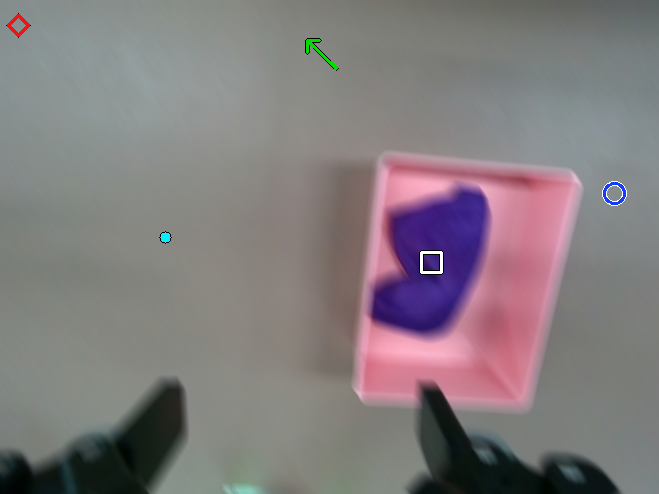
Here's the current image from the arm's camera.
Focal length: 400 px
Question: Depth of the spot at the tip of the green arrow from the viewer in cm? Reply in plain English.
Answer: Roughly 51.7 cm from the viewpoint.

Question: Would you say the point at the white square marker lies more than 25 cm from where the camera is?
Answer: Yes

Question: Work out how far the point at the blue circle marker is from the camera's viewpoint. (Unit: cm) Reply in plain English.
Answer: 57.8 cm, roughly.

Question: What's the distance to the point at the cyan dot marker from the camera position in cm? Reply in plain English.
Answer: 57.1 cm, roughly.

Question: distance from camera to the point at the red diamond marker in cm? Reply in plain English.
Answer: Roughly 50.3 cm from the viewpoint.

